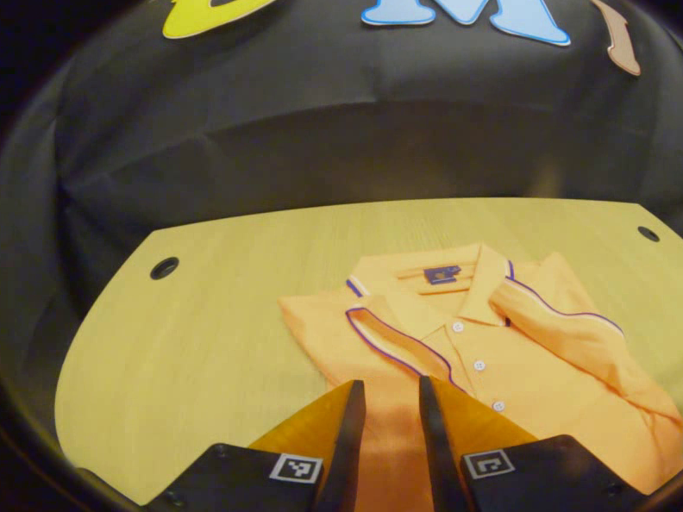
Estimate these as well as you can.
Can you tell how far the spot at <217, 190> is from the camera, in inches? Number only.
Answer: 19.3
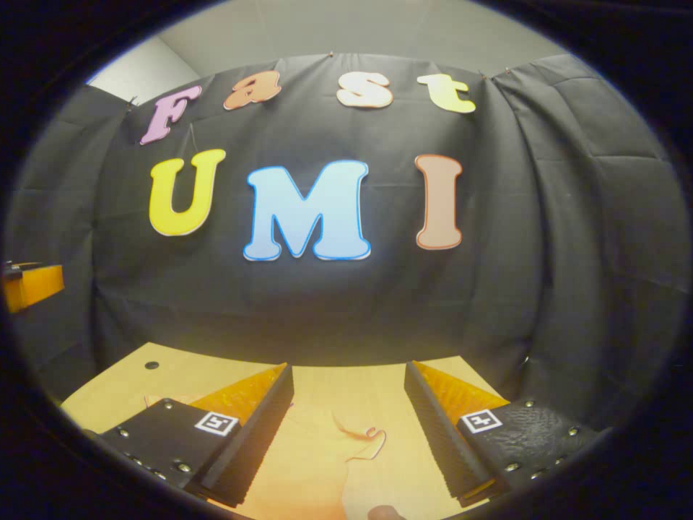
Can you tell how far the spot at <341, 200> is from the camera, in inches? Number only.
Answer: 24.3
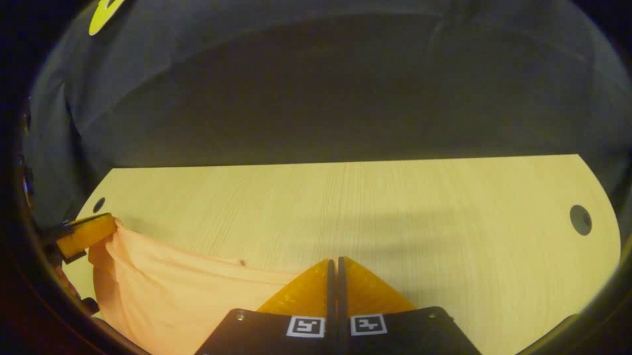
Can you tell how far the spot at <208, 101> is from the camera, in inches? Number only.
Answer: 8.9
